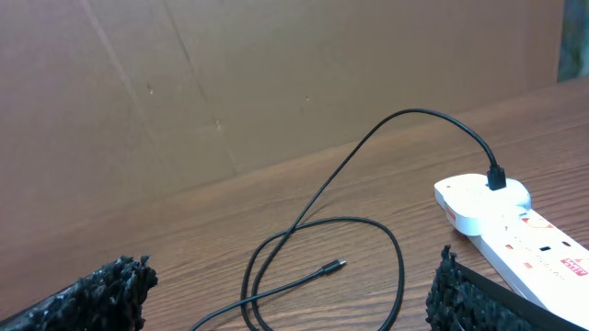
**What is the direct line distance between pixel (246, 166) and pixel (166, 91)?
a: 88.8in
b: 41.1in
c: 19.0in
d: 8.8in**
d

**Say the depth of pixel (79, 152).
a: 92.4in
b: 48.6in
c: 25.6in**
c

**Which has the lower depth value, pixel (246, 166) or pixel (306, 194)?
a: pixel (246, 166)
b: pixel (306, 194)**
b

